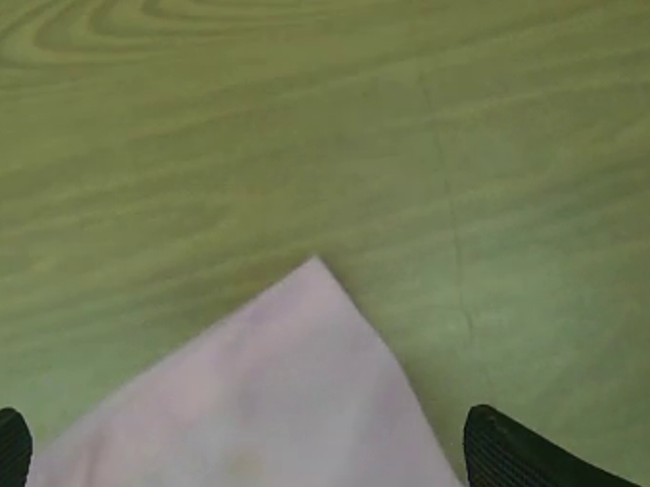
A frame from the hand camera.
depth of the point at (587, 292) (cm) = 25.5
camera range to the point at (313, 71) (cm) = 26.4
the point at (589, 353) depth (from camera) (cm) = 25.2
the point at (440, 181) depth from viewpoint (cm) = 25.9
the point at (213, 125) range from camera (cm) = 26.2
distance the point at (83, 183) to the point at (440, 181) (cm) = 12.2
